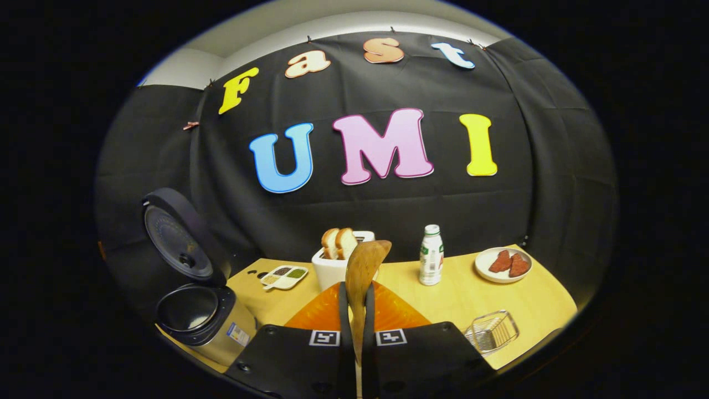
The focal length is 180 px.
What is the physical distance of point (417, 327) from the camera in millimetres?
66

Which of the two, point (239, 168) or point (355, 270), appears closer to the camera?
point (355, 270)

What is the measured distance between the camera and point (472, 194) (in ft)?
2.004

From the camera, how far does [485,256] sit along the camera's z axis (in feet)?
1.540

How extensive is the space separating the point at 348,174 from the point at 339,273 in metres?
0.410

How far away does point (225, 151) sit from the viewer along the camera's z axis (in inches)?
26.66

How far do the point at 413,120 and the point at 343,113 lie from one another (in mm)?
269

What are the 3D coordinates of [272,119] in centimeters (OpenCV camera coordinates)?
(-36.2, -41.4, 64.0)

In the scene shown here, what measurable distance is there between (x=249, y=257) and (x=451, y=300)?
2.931 ft

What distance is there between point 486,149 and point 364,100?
1.800 feet

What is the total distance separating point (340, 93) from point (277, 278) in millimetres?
844

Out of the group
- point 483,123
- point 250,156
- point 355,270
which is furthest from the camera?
point 250,156

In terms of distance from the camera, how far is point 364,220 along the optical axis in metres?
0.688

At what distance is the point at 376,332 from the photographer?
0.066 meters

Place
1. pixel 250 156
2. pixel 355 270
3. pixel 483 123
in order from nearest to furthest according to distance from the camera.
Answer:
1. pixel 355 270
2. pixel 483 123
3. pixel 250 156

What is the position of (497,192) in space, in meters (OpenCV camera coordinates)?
(0.609, -0.051, 0.591)

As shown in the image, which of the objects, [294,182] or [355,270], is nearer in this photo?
[355,270]

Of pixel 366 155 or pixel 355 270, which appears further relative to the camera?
pixel 366 155

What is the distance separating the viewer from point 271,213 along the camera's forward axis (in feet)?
2.388

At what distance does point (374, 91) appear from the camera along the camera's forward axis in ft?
1.889

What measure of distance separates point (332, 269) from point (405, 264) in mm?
324

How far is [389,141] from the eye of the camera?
615mm

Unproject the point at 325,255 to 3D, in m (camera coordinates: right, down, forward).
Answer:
(-0.078, 0.154, 0.444)
